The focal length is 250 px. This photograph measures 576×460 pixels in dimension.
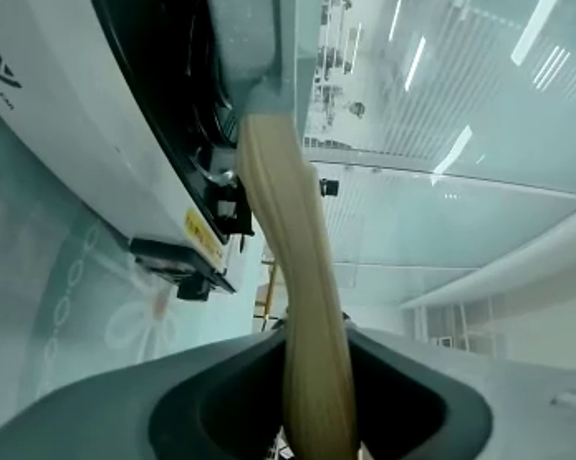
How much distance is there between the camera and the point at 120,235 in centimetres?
18.3

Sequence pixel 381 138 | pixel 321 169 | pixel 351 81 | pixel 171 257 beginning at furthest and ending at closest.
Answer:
pixel 321 169 > pixel 381 138 > pixel 351 81 > pixel 171 257

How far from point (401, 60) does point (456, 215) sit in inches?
31.98

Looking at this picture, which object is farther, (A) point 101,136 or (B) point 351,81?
(B) point 351,81

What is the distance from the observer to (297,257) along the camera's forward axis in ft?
0.297

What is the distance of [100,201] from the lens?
129 millimetres

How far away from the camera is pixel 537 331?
67.12 inches

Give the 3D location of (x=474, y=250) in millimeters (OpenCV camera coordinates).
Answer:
(1153, 149, 1321)

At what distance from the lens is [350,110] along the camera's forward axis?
2.042ft

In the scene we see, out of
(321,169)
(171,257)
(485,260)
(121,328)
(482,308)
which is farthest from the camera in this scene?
(482,308)

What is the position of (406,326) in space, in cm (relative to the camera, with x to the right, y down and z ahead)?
(179.4, 153.7, 352.7)

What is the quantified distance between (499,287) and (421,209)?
2030 millimetres

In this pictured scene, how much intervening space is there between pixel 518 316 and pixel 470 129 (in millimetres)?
2683

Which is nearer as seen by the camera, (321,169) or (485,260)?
(321,169)

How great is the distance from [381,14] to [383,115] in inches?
10.76

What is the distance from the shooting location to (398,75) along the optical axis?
0.502m

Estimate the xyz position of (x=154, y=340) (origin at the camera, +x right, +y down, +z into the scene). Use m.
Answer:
(-0.140, 0.116, 0.243)

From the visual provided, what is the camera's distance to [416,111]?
0.581m

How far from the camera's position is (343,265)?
180.2 centimetres

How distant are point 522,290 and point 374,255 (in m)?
2.047

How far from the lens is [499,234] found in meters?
1.100

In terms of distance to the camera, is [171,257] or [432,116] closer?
[171,257]

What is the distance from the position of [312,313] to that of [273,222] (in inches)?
1.40
